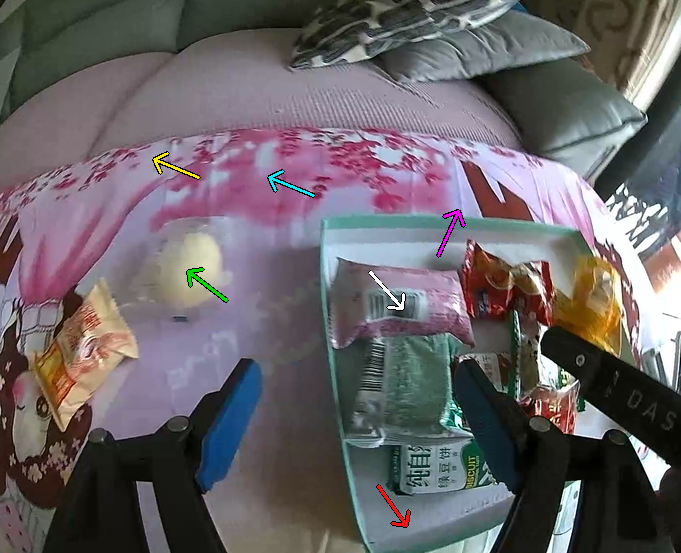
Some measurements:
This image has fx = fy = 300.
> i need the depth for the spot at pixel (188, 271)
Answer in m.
0.174 m
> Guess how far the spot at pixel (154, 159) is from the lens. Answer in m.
0.274 m
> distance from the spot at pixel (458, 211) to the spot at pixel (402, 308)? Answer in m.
0.153 m
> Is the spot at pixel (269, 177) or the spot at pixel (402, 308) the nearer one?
The spot at pixel (402, 308)
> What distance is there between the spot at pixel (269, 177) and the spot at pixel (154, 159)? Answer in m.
0.146 m
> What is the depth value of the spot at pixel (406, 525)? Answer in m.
0.139 m
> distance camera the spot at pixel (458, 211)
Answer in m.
0.279 m
